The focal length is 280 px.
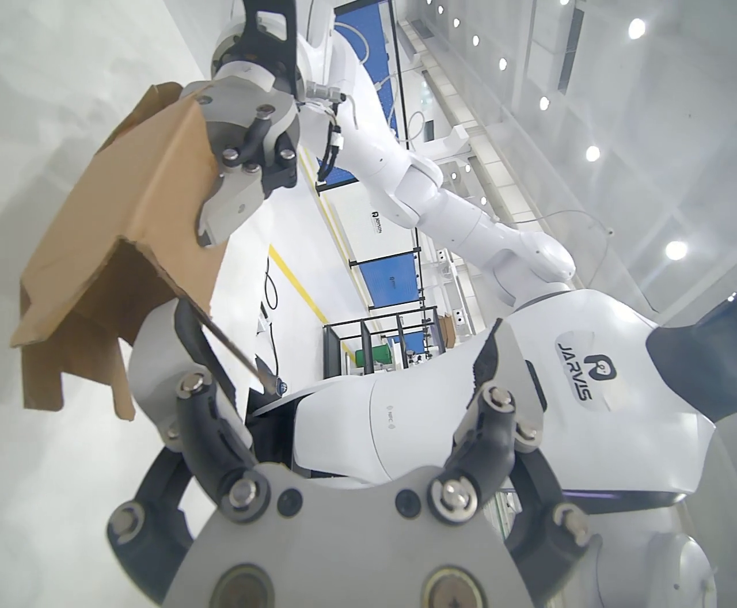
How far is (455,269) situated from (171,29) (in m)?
5.089

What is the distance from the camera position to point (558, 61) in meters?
3.201

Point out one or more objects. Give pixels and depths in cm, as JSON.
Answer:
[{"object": "carton", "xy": [116, 231], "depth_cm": 8.5}]

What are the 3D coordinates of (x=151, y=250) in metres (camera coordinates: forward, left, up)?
(0.097, 0.072, 0.021)

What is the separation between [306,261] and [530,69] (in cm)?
437.1

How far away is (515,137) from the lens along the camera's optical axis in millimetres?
4299

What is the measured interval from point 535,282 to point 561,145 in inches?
182.72

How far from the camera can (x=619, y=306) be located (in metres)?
0.366

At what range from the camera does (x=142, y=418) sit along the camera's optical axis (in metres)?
0.248

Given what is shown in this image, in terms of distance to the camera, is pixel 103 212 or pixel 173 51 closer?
pixel 103 212

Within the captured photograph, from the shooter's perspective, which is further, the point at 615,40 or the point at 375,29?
the point at 615,40

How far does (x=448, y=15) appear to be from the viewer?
486.0cm

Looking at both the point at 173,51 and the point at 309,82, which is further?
the point at 173,51

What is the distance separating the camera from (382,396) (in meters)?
0.505

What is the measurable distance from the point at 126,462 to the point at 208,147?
0.262 meters

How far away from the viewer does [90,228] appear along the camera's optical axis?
91 mm

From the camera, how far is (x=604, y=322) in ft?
1.120

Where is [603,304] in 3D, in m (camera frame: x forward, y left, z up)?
(0.366, -0.348, 0.006)
